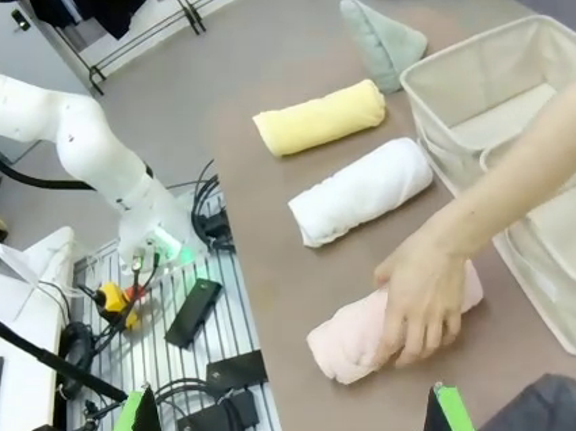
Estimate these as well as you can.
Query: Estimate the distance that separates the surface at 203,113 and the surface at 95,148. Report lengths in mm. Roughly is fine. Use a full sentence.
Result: The surface at 203,113 and the surface at 95,148 sit about 2197 mm from each other.
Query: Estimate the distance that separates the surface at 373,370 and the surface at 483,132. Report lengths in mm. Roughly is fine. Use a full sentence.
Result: The surface at 373,370 and the surface at 483,132 sit about 430 mm from each other.
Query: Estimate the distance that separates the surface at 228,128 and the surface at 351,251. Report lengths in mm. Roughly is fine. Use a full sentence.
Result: The surface at 228,128 and the surface at 351,251 sit about 489 mm from each other.
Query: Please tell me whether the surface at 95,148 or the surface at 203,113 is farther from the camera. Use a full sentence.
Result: Of the pair the surface at 95,148 and the surface at 203,113, the one farther out is the surface at 203,113.
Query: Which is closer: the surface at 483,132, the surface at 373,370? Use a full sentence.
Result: Of the surface at 483,132 and the surface at 373,370, the lower depth value goes to the surface at 373,370.
